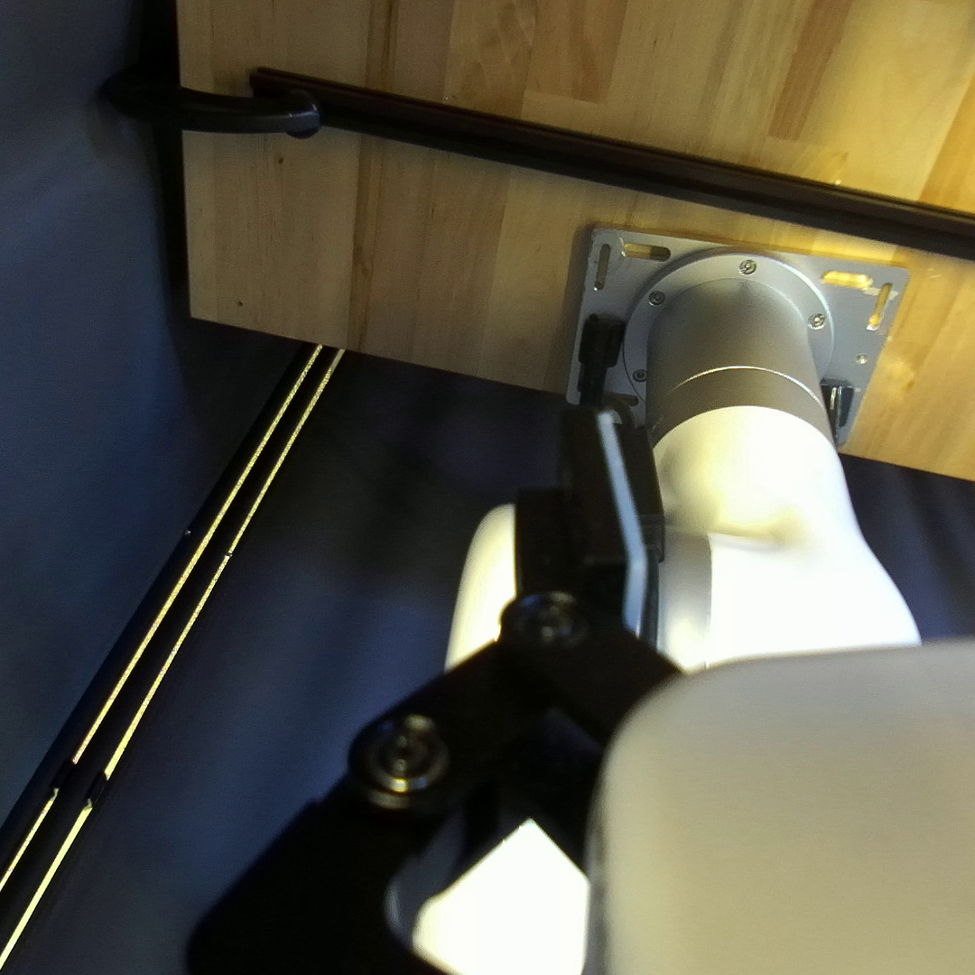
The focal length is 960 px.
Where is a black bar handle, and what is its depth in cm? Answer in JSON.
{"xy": [148, 99], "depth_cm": 51.9}
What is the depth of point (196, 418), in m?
0.755
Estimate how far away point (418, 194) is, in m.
0.566
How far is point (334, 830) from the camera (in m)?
0.090
